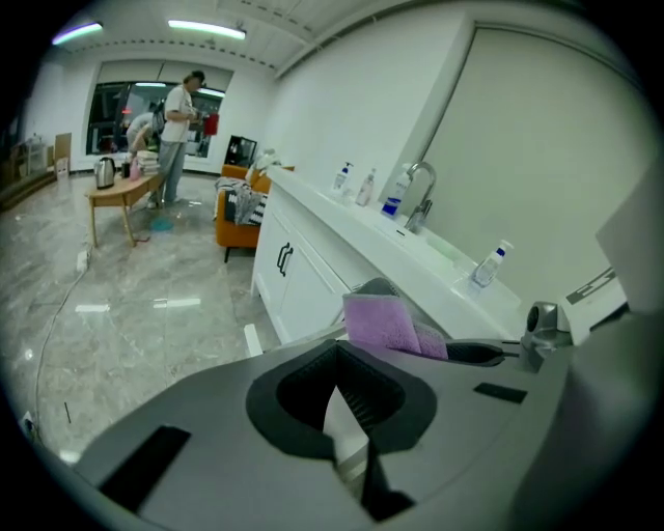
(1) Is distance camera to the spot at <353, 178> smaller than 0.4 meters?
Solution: No.
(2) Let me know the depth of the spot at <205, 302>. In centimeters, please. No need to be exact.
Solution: It's about 76 centimeters away.
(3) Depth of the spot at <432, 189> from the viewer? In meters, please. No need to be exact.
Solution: Approximately 0.52 meters.
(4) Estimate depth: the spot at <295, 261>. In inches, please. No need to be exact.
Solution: Roughly 20 inches from the viewpoint.
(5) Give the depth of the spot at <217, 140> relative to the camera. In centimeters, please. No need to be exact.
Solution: Its depth is about 241 centimeters.
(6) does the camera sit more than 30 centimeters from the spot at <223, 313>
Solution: Yes.
